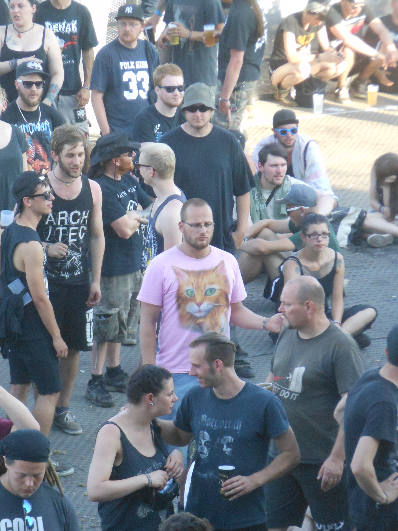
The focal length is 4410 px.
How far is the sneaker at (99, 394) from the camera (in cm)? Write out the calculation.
Opposite edges: (101, 376), (101, 407)
True size across the line of sight ~ 19.0 cm
Size in pixels = 407 - 376 = 31 px
Depth = focal length * true size / size in pixels = 4410 * 19.0 / 31 = 2702.9 cm
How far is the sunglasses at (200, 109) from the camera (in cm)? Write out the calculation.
Opposite edges: (181, 110), (214, 108)
True size across the line of sight ~ 19.7 cm
Size in pixels = sqrt((214 - 181)**2 + (110 - 108)**2) = 33 px
Depth = focal length * true size / size in pixels = 4410 * 19.7 / 33 = 2632.6 cm
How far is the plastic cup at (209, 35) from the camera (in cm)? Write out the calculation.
Opposite edges: (208, 23), (209, 46)
True size across the line of sight ~ 17.5 cm
Size in pixels = sqrt((209 - 208)**2 + (46 - 23)**2) = 23 px
Depth = focal length * true size / size in pixels = 4410 * 17.5 / 23 = 3355.4 cm
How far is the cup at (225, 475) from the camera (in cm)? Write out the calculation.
Opposite edges: (222, 465), (223, 496)
True size across the line of sight ~ 15.8 cm
Size in pixels = sqrt((223 - 222)**2 + (496 - 465)**2) = 31 px
Depth = focal length * true size / size in pixels = 4410 * 15.8 / 31 = 2247.7 cm
